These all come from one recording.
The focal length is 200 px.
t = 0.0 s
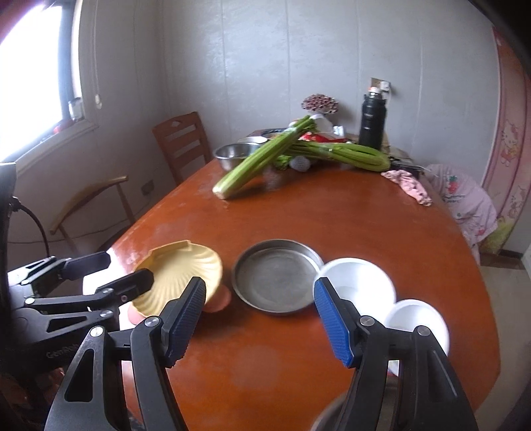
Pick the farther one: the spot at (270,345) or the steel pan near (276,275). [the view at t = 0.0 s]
the steel pan near (276,275)
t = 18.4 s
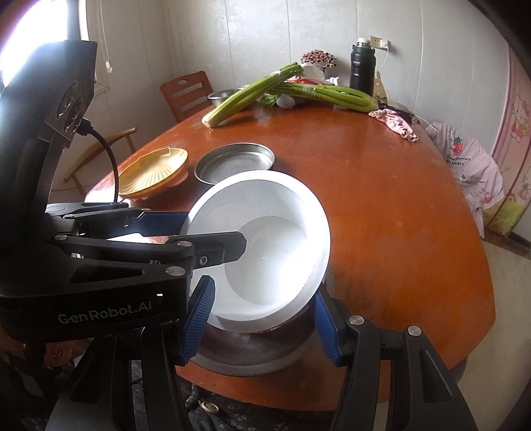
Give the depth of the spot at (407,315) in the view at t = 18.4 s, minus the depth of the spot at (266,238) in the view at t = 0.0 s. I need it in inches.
-9.0 inches
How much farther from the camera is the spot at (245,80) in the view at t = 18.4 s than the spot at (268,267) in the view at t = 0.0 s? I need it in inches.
31.0 inches
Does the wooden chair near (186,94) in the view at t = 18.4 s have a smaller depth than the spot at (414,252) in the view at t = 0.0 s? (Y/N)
N
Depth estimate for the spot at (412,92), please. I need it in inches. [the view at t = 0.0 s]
28.8 inches
